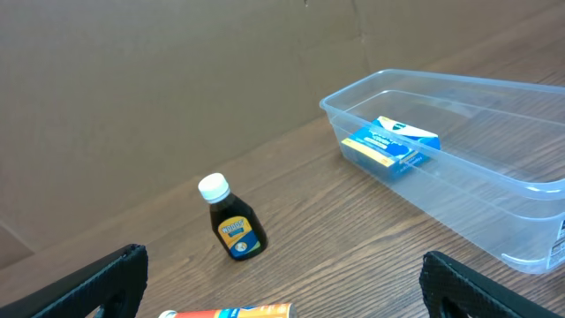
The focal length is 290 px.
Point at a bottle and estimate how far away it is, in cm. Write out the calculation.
Pixel: (238, 230)
Opposite edges: (212, 226), (249, 206)
Size in the image = √((249 − 212)² + (226 − 206)²) = 42 px
Real size ≈ 4.8 cm
Distance = focal length × real size / size in the image = 290 × 4.8 / 42 = 33.1 cm
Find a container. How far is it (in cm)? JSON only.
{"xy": [487, 185], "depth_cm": 20.6}
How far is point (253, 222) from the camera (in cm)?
33.7
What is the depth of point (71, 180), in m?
0.55
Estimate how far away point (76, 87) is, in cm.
48.8
